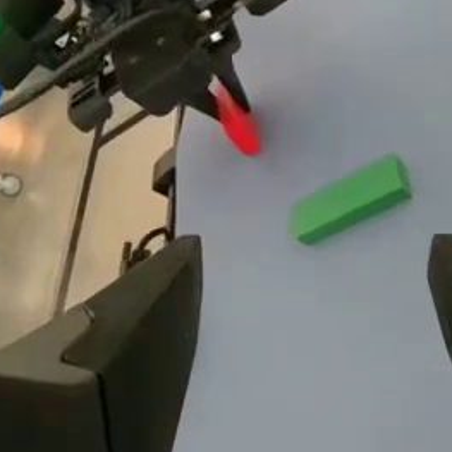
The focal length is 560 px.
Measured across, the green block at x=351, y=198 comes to 1.1 inches.
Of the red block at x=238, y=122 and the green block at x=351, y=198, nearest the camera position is the green block.
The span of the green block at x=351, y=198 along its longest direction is 3.1 inches.
